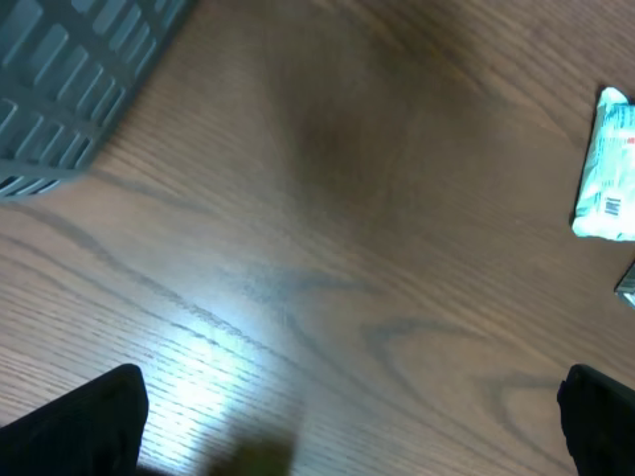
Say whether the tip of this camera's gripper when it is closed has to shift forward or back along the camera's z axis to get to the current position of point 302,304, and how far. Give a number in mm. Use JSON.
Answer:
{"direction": "forward", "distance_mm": 240}

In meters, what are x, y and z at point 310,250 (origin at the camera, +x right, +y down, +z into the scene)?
(-0.005, 0.010, 0.335)

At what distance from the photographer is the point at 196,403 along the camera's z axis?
13.03 inches

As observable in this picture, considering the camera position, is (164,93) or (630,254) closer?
(164,93)

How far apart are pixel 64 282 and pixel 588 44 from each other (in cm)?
46.1

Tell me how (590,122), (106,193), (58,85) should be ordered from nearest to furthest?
(58,85), (106,193), (590,122)

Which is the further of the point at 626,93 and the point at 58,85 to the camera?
the point at 626,93

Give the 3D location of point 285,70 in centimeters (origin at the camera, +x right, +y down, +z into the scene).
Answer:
(-2.4, -12.8, 33.1)

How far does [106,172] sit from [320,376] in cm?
22.1

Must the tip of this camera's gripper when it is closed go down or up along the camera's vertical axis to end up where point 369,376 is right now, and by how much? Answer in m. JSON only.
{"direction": "down", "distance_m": 0.076}

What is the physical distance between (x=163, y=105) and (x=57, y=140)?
0.300ft

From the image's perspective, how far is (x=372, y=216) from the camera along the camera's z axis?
1.109 feet

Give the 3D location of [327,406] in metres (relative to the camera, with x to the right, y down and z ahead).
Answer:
(0.008, 0.133, 0.338)

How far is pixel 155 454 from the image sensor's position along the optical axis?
33.0 centimetres

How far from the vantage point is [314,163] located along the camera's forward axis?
334 mm

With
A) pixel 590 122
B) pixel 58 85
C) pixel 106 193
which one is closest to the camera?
pixel 58 85

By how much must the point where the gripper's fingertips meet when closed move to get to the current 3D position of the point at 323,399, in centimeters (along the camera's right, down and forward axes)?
(-0.1, 9.4, 24.3)

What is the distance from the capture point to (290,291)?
0.334 m

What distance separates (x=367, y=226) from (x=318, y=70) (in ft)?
0.416

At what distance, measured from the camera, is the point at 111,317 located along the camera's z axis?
12.83 inches

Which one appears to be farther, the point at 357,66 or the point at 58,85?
the point at 357,66

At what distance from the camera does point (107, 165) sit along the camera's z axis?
1.061 feet

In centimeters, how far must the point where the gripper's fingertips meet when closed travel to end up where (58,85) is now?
21.1

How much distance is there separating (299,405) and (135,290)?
0.152 meters

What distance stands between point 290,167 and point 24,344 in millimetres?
230

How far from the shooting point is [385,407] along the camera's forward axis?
342 millimetres

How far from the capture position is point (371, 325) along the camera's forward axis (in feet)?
1.114
